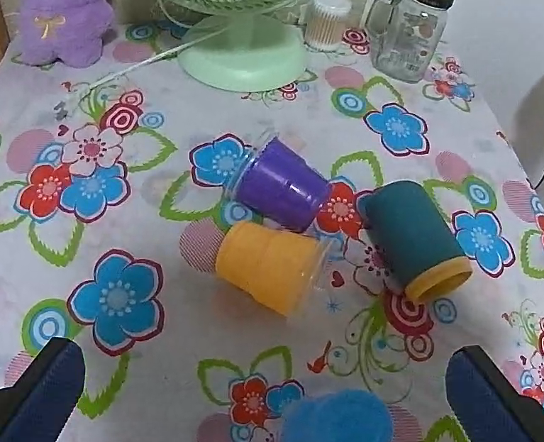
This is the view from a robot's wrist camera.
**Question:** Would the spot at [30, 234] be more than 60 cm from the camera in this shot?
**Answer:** No.

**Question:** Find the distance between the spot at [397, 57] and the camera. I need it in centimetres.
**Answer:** 54.8 cm.

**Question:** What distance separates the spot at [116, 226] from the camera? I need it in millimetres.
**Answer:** 394 mm.

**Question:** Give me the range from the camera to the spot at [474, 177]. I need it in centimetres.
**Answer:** 49.0 cm.

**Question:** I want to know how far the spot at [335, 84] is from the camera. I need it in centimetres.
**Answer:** 55.1 cm.

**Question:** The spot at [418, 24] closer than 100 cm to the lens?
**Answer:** Yes.

